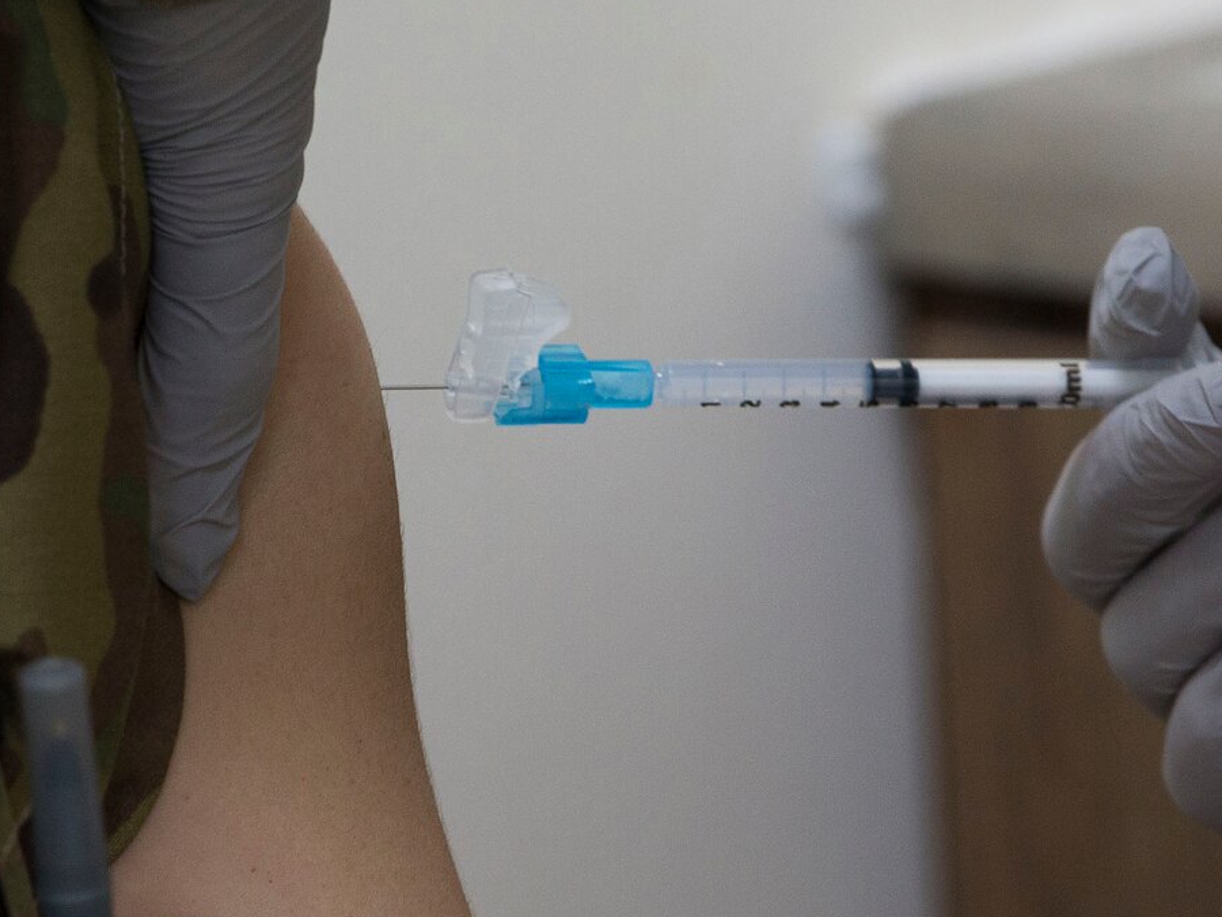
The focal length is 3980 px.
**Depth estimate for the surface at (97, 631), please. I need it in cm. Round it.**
Around 54 cm.

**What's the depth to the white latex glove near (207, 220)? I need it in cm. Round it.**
Looks like 56 cm.

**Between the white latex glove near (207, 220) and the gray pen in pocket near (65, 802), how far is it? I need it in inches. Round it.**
Around 3 in, point to point.

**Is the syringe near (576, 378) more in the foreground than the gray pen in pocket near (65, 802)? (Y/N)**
N.

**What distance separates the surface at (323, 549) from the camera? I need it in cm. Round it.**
Depth: 59 cm.

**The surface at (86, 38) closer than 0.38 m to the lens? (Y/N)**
N.

